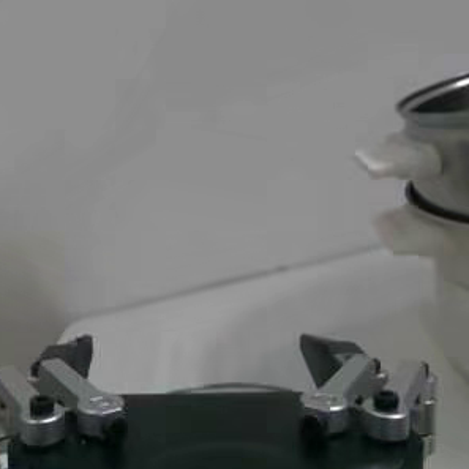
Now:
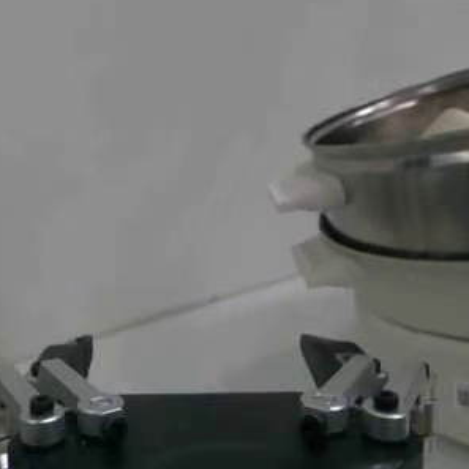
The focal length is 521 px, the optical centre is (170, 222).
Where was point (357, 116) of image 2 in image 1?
[457, 85]
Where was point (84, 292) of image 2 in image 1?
[156, 253]
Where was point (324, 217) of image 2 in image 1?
[412, 186]
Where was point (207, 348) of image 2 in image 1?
[276, 313]
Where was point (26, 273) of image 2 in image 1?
[101, 232]
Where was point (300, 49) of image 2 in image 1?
[390, 19]
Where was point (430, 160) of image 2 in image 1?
out of view
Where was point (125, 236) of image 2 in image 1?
[199, 201]
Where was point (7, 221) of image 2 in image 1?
[86, 181]
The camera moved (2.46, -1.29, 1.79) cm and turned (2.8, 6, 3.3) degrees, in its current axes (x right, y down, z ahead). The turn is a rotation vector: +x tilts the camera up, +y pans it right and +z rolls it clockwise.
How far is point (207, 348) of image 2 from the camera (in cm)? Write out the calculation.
Match in image 1: (276, 313)
Lens distortion: small
Without the rotation = (276, 313) rotated by (-2.8, -6, -3.3) degrees = (227, 333)
Disparity in x = 227 - 207 = 20 px
Pixels from centre = 227 - 170 = 57 px
Depth = (focal length * move right - pixels from centre * move ahead) / disparity = (521 * 2.46 - 57 * 1.79) / 20 = (1281.66 - 102.03) / 20 = 1179.63 / 20 = 59.0 cm
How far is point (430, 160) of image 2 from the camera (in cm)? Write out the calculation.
Match in image 1: out of view, so can't triangulate
Depth ≈ 28.2 cm
